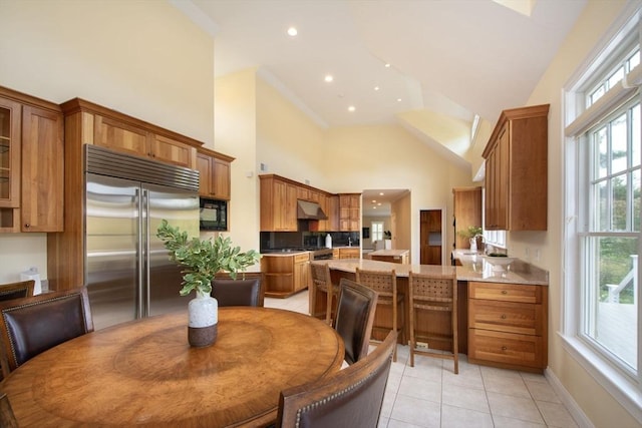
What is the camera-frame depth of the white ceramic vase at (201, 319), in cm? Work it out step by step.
Edges: (202, 290), (202, 347)
Physical size parallel to the image plane ≈ 26.8 cm
Size in pixels = 347 − 290 = 57 px
Focal length ≈ 290 px
Depth = focal length × physical size ÷ size in pixels = 290 × 26.8 ÷ 57 = 136.4 cm
